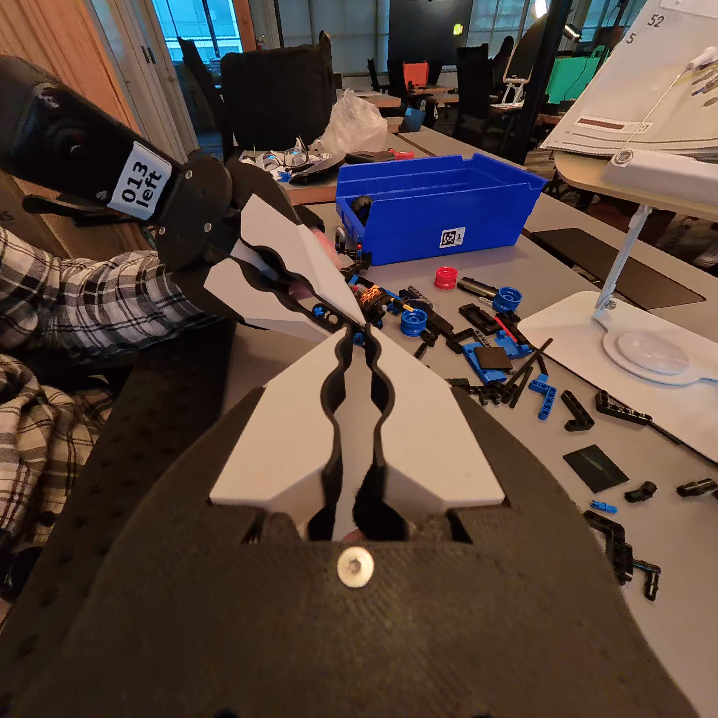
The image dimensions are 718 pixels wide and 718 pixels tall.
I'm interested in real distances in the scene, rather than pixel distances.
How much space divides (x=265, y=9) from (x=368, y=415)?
730.5cm

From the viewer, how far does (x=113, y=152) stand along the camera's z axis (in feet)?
0.505

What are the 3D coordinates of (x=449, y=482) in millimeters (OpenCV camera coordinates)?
(20, 27, 67)

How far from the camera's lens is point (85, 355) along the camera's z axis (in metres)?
0.349

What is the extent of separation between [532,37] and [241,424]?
3549 millimetres

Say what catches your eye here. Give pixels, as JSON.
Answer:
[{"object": "blue pin", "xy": [357, 338]}]

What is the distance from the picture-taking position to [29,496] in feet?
0.674

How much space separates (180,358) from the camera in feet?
1.049

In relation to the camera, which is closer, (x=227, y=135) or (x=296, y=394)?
(x=296, y=394)

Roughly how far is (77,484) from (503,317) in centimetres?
44.0

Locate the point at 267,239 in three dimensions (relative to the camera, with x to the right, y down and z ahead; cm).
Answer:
(-5.1, -6.7, 16.9)

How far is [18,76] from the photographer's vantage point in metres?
0.116

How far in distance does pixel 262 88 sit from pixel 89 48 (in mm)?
577

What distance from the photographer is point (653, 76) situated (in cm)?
24.8

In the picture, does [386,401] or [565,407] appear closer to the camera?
[386,401]

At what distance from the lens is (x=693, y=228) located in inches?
85.58

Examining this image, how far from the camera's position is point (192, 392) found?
0.937ft

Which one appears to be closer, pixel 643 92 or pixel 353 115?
pixel 643 92
